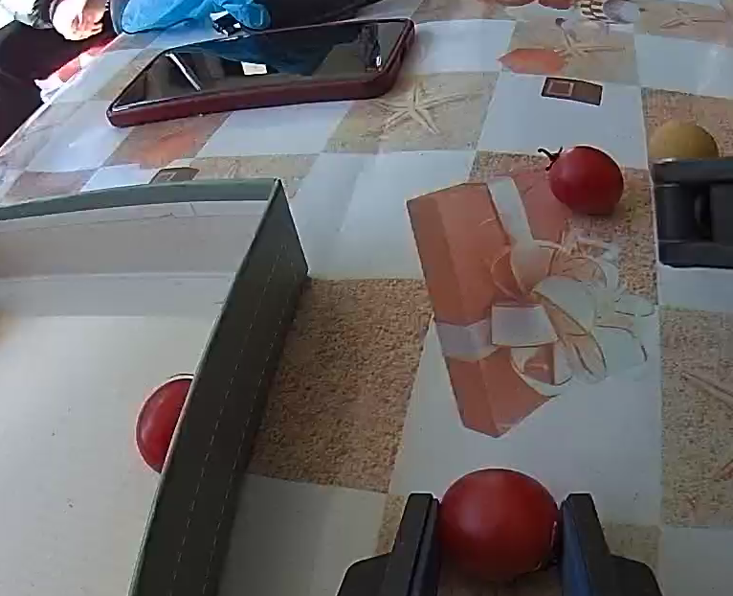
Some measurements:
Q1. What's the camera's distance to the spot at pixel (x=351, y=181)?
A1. Measured from the camera, the spot at pixel (x=351, y=181) is 0.214 m away.

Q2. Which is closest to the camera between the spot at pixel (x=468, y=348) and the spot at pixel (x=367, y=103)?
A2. From the camera's viewpoint, the closer of the spot at pixel (x=468, y=348) and the spot at pixel (x=367, y=103) is the spot at pixel (x=468, y=348).

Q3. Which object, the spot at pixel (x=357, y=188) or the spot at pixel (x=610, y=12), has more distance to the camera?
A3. Out of the spot at pixel (x=357, y=188) and the spot at pixel (x=610, y=12), the one further from the camera is the spot at pixel (x=610, y=12).

